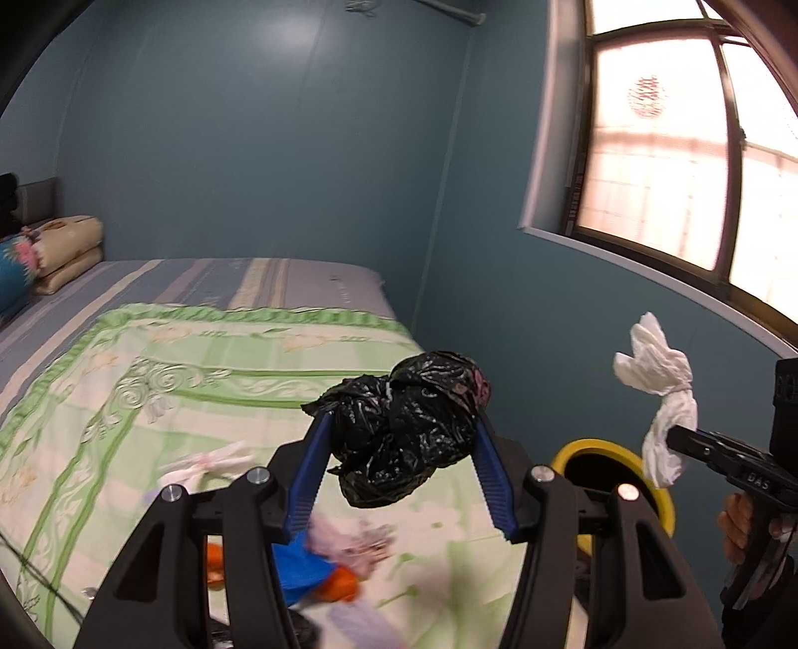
Prompt: To move the round yellow-rimmed bin at (602,465) closer to the middle of the picture, which way would it have to go, left or right?
Response: left

Prompt: To hold on to the round yellow-rimmed bin at (602,465) for as long as possible while panning, which way should the camera go, right or left?
Response: right

